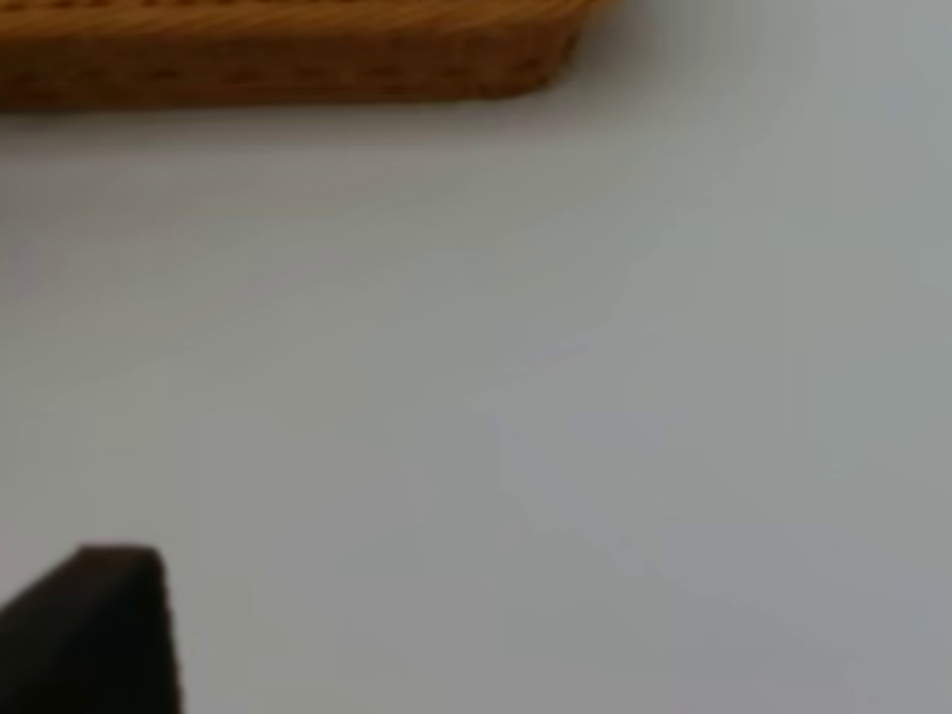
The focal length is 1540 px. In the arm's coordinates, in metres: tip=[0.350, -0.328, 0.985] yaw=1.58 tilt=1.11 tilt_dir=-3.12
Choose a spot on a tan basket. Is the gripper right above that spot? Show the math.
Tan basket: pixel (285, 1)
Going straight down, the gripper lands: below the image
Error right in the image ~ -0.129 m
Error up in the image ~ 0.319 m
Image right, in the arm's axes = (cos(yaw), sin(yaw)) = (cos(1.58), sin(1.58)) = (-0.009, 1.000)
Image up, in the arm's axes = (-sin(yaw), cos(yaw)) = (-1.000, -0.009)
Move = error right * image right + error up * image up = -0.129 * (-0.009, 1.000) + 0.319 * (-1.000, -0.009) = (-0.318, -0.132) m
Target = tip + move = (0.350, -0.328) + (-0.318, -0.132) = (0.032, -0.460) m
Distance to move = sqrt((-0.318)**2 + (-0.132)**2) = 0.344 m
Lined up (within 0.02 m)? 0.344 >= 0.02, so no
